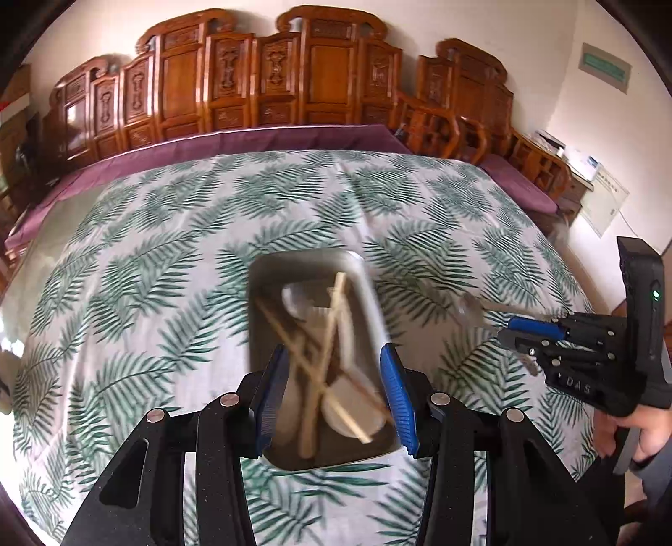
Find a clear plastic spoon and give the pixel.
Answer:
[471, 304]

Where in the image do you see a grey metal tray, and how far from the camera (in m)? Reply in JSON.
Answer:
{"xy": [366, 289], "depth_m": 0.262}

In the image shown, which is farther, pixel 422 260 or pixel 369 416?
pixel 422 260

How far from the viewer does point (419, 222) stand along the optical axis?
42.2cm

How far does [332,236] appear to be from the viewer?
37.0cm

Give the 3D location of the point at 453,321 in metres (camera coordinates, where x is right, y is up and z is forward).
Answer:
(0.150, -0.045, 0.301)

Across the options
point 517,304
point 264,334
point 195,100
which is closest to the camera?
point 264,334

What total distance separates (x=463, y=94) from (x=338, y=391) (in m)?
1.55

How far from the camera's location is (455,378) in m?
0.25

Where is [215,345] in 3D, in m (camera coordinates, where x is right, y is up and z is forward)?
(-0.127, -0.063, 0.247)

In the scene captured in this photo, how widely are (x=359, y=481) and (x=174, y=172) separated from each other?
2.131 feet

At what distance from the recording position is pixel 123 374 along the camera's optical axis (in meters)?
0.20

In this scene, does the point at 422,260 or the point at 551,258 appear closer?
the point at 422,260

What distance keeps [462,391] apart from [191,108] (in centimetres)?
136.7

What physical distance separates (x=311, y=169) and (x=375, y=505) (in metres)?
0.56

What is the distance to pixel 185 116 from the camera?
0.85 metres

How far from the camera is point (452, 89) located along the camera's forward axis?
977 millimetres

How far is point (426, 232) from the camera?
406 millimetres

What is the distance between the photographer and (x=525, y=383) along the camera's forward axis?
0.820ft
